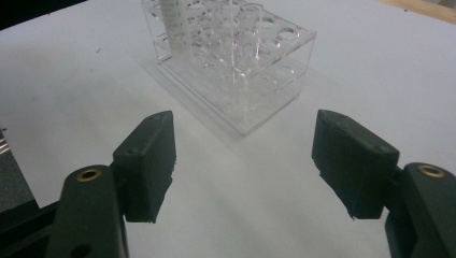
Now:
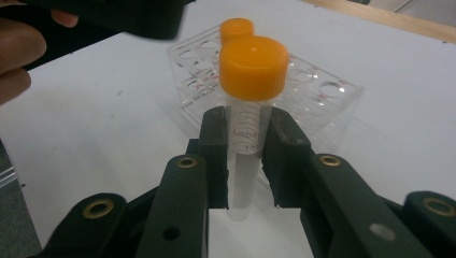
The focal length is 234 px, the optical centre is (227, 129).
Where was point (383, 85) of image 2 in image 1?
[346, 45]
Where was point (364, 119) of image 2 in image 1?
[325, 73]
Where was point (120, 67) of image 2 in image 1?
[99, 27]
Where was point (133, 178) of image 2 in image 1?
[111, 122]
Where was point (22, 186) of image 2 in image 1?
[3, 130]
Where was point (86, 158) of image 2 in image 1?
[66, 106]
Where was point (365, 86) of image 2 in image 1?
[329, 46]
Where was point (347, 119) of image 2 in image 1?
[310, 73]
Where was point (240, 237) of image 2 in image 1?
[207, 166]
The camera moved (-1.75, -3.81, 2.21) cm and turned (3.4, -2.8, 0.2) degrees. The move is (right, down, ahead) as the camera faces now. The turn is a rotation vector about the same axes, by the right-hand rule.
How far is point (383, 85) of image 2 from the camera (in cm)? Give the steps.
Match in image 1: (346, 45)
Lens distortion: small
Corrected for the turn = (346, 45) rotated by (-3.4, 2.8, -0.2) degrees = (358, 58)
Shift in y = 58 - 85 = -27 px
Pixels from centre = 58 - 129 = -71 px
Depth = (focal length × move down - pixels from centre × move ahead) / shift = (234 × (-3.81) - (-71) × 2.21) / (-27) = (-891.54 - (-156.91)) / (-27) = -734.63 / (-27) = 27.2 cm
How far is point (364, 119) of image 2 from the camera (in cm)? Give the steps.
Match in image 1: (325, 73)
Lens distortion: small
Corrected for the turn = (325, 73) rotated by (-3.4, 2.8, -0.2) degrees = (337, 86)
Shift in y = 86 - 119 = -33 px
Pixels from centre = 86 - 129 = -43 px
Depth = (focal length × move down - pixels from centre × move ahead) / shift = (234 × (-3.81) - (-43) × 2.21) / (-33) = (-891.54 - (-95.03)) / (-33) = -796.51 / (-33) = 24.1 cm
